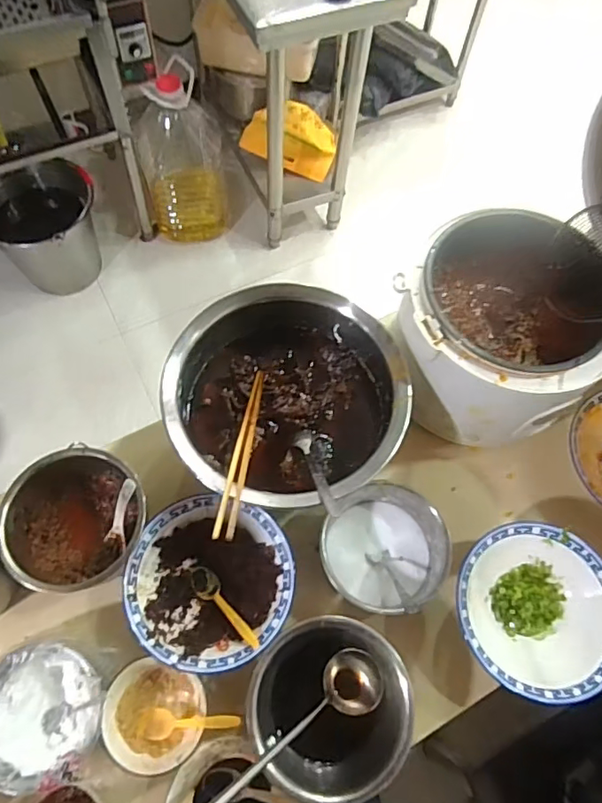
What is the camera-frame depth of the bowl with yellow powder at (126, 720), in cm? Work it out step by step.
Edges: (150, 657), (150, 777)
True span across the line of sight ≈ 13.3 cm
Span in the image = 777 - 657 = 120 px
Focal length ≈ 540 px
Depth = focal length × true span / span in the image = 540 × 13.3 / 120 = 59.9 cm
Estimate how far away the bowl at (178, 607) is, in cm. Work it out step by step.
Edges: (208, 494), (208, 675)
True span across the line of sight ≈ 21.7 cm
Span in the image = 675 - 494 = 181 px
Depth = focal length × true span / span in the image = 540 × 21.7 / 181 = 64.7 cm
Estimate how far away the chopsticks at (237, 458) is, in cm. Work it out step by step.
Edges: (258, 371), (219, 537)
True span across the line of sight ≈ 19.9 cm
Span in the image = √((258 - 219)² + (537 - 371)²) = 171 px
Depth = focal length × true span / span in the image = 540 × 19.9 / 171 = 62.8 cm
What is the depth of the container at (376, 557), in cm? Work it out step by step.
Edges: (385, 482), (385, 615)
True span across the line of sight ≈ 16.4 cm
Span in the image = 615 - 482 = 133 px
Depth = focal length × true span / span in the image = 540 × 16.4 / 133 = 66.6 cm
